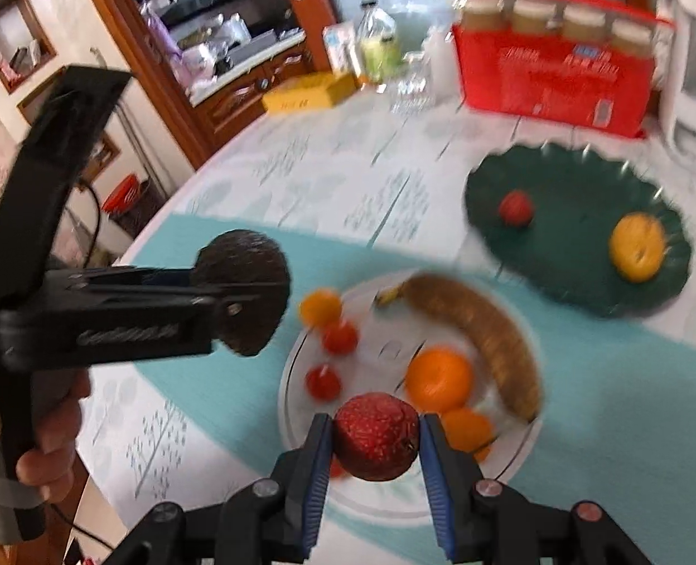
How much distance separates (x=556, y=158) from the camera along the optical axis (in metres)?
0.326

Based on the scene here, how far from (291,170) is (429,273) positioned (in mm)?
309

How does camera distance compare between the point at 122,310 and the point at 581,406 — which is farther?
the point at 581,406

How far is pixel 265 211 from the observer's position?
43.3 cm

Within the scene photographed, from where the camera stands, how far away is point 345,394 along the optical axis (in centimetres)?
24.7

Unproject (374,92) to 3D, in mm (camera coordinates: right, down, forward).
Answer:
(45, -389, 612)

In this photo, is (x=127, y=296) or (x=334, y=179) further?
(x=334, y=179)

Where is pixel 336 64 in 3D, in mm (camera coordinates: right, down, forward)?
(-36, -495, 656)

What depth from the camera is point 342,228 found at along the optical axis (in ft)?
1.192

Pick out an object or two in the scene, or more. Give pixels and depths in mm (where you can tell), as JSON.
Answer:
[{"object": "green leaf-shaped dish", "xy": [570, 263], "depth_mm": 250}, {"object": "red box", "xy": [553, 79], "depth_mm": 344}, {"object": "yellow box", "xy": [308, 93], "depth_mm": 601}, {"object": "red lychee", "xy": [517, 208], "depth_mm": 272}, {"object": "yellow fruit", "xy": [637, 247], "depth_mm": 198}, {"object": "glass", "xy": [414, 85]}]

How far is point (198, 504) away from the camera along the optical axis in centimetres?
22.0

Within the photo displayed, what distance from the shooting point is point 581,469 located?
0.159m

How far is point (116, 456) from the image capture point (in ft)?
0.890

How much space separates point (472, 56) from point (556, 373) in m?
0.425

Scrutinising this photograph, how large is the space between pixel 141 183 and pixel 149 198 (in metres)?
0.143

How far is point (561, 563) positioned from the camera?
0.047m

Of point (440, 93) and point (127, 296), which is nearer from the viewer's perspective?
point (127, 296)

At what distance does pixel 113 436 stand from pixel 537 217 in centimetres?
50.6
